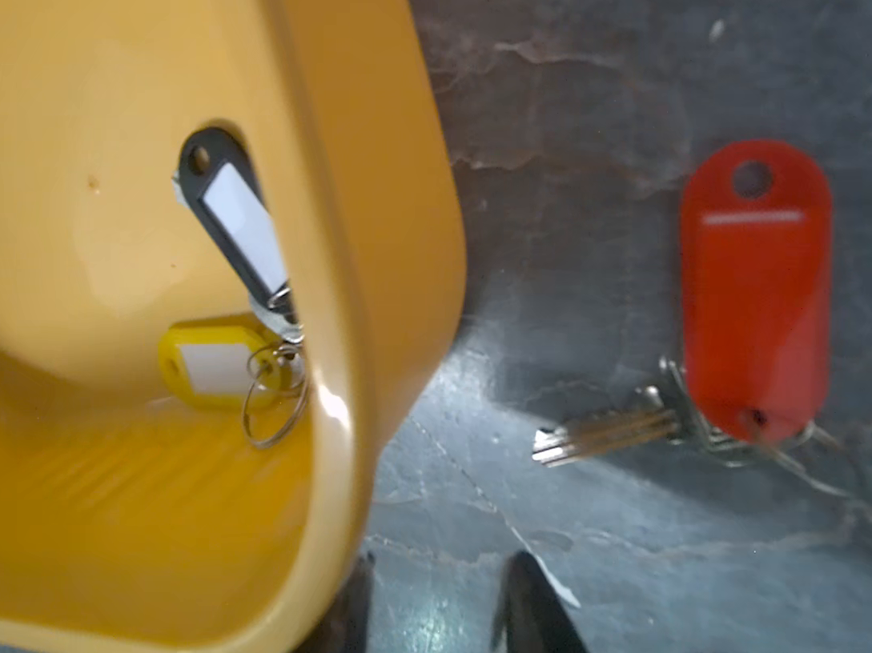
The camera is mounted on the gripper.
Suppose the image were accidentally flipped horizontally. Would the black-tagged key seen at 234,215 then show up to the left or right of the red-tagged key seen at 757,289?
right
If the robot shifts sideways to the camera's right, does it go toward or away from the red-tagged key seen at 757,289?
toward
